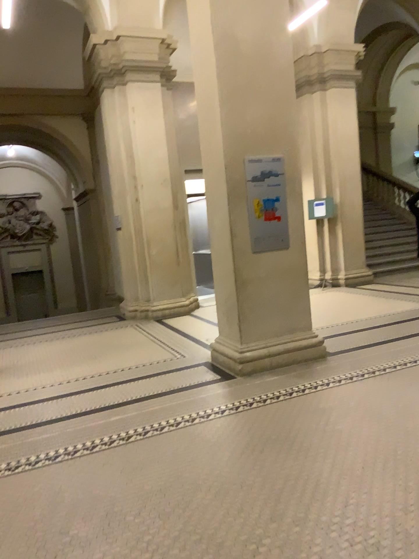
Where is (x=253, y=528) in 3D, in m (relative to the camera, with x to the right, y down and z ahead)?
(0.21, 1.21, 2.21)

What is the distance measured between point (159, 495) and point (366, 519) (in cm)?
108

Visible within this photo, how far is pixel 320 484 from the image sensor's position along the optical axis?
250cm

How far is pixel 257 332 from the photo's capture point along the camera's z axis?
4562 millimetres

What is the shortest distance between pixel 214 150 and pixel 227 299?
1.44 m

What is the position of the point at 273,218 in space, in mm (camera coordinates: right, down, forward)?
(634, -542, 4570)

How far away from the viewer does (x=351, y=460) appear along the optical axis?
8.91 ft

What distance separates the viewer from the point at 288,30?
176 inches

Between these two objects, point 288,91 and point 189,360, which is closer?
point 288,91

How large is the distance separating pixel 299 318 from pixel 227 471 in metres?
2.30

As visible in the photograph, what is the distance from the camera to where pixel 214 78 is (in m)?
4.28

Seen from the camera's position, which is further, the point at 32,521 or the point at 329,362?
the point at 329,362

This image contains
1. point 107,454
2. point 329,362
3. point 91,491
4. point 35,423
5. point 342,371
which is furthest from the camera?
point 329,362

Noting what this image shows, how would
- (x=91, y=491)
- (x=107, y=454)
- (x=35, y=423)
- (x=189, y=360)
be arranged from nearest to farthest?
(x=91, y=491), (x=107, y=454), (x=35, y=423), (x=189, y=360)

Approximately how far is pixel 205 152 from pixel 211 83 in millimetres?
631

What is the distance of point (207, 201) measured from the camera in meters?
4.71

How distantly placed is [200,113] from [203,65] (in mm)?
421

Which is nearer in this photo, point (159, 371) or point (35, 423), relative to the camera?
point (35, 423)

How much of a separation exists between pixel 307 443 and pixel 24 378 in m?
3.22

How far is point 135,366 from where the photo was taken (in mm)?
4914

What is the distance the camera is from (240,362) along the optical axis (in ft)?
14.8

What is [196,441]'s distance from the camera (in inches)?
125

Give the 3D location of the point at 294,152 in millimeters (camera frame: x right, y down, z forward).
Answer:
(866, -1211, 4656)
